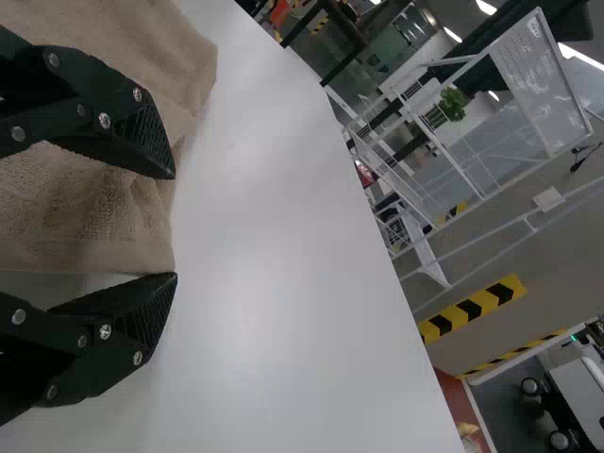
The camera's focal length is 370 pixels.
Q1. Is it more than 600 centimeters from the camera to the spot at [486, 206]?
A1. no

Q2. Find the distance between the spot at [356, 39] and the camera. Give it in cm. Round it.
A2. 198 centimeters

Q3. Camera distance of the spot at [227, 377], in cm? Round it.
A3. 23 centimeters

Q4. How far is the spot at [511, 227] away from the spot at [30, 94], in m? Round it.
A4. 2.36 meters

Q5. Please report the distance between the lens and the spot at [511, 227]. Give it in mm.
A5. 2107 millimeters

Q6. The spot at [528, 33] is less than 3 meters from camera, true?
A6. yes

